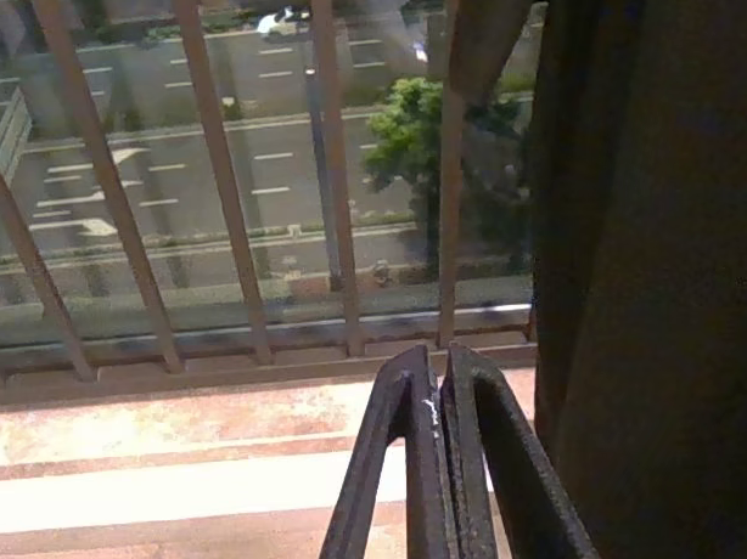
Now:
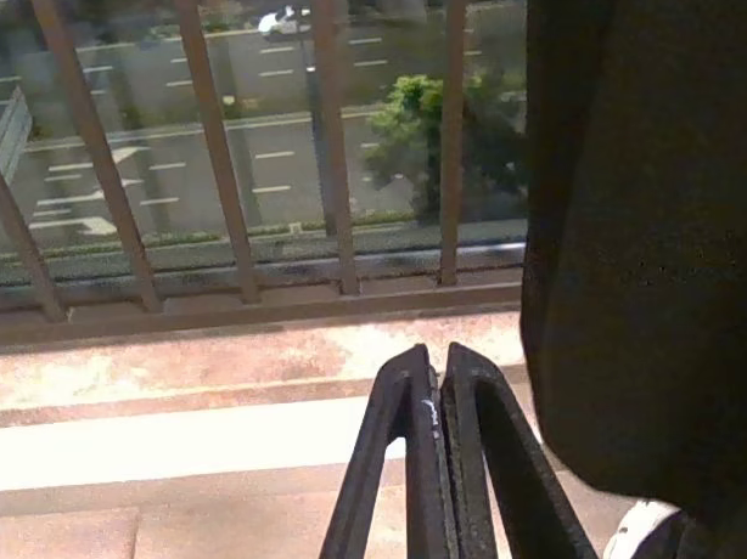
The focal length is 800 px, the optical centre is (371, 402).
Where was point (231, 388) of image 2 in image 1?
[247, 442]
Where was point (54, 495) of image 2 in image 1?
[80, 533]
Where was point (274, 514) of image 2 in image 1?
[286, 551]
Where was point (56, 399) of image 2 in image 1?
[86, 452]
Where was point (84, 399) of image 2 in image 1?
[112, 452]
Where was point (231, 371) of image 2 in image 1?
[247, 426]
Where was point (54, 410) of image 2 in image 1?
[84, 462]
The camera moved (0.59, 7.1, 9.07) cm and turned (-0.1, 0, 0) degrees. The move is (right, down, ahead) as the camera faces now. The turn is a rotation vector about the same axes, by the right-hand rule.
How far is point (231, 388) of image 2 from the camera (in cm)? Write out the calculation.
Match in image 1: (247, 442)
Lens distortion: small
Corrected for the turn = (247, 442) rotated by (0.1, 0, 0) degrees = (247, 441)
Parallax in y = 441 − 388 = 53 px
Pixels from centre = 441 − 402 = 39 px
Depth = (focal length × move down − pixels from centre × move ahead) / parallax = (800 × 7.1 − 39 × 9.07) / 53 = (5680 − 353.73) / 53 = 5326.27 / 53 = 100.5 cm
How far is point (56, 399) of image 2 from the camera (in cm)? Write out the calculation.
Match in image 1: (86, 452)
Lens distortion: small
Corrected for the turn = (86, 452) rotated by (0.1, 0, 0) degrees = (86, 451)
Parallax in y = 451 − 399 = 52 px
Pixels from centre = 451 − 402 = 49 px
Depth = (focal length × move down − pixels from centre × move ahead) / parallax = (800 × 7.1 − 49 × 9.07) / 52 = (5680 − 444.43) / 52 = 5235.57 / 52 = 100.7 cm
